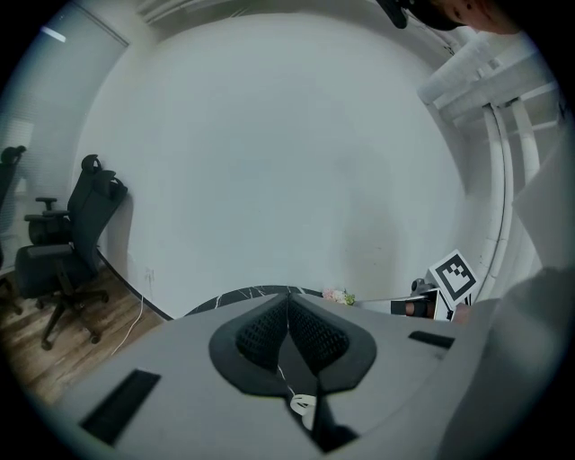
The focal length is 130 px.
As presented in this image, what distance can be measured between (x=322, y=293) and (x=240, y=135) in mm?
857

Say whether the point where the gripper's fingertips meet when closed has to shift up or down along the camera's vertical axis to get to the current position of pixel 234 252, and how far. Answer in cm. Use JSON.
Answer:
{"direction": "down", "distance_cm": 6.4}

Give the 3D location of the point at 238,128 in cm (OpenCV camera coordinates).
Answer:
(-23.7, -48.8, 55.5)

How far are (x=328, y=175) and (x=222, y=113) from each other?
63.8 centimetres

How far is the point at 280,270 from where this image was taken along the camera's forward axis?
631mm

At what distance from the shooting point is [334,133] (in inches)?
21.19

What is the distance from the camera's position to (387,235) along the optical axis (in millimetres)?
587

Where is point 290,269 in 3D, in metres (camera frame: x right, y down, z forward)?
(0.016, 0.195, 0.628)

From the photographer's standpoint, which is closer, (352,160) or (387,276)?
(352,160)

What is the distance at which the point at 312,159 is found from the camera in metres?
0.561

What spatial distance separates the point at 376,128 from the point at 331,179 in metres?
0.390

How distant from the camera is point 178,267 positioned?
66.7 centimetres

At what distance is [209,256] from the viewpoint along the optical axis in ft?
2.111

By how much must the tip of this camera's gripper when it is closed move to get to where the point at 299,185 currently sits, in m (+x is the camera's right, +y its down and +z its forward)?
(0.046, -0.244, 0.468)

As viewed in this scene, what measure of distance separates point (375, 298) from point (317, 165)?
75.9 centimetres

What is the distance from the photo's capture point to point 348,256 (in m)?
0.607

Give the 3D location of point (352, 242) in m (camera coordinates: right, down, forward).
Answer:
(0.306, 0.062, 0.598)

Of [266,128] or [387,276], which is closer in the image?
[266,128]

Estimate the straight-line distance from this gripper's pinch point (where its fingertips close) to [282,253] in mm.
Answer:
515

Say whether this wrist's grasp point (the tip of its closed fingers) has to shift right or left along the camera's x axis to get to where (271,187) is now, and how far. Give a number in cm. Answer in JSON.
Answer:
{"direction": "left", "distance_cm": 7.6}

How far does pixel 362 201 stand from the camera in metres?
0.573

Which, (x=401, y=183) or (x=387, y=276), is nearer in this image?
(x=401, y=183)

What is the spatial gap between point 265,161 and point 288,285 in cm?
59.5

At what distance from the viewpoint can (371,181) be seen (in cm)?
55.9

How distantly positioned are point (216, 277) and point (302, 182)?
25.49 inches
